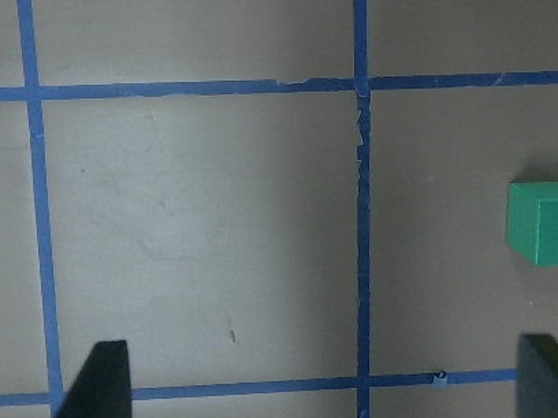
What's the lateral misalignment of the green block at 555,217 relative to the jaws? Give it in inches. 7.4 in to the right
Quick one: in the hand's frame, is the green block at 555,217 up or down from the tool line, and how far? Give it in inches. 1.5 in down
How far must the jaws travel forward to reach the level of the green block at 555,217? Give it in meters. 0.280 m
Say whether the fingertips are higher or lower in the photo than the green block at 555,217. lower
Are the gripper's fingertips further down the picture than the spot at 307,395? no
